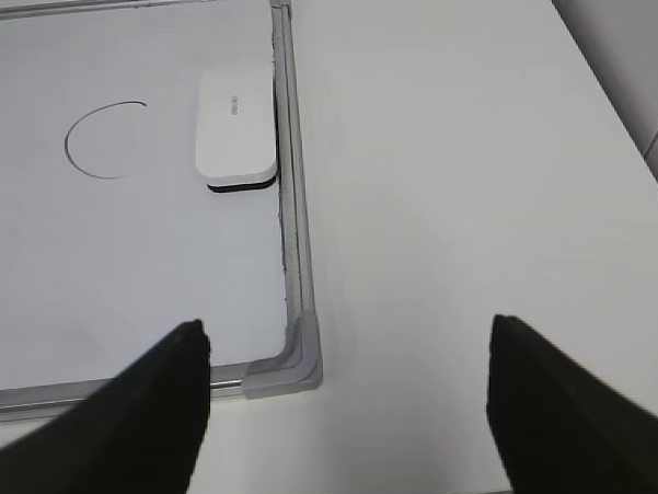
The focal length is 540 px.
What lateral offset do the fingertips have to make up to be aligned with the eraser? left 8.2 cm
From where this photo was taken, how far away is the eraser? around 42.4 cm
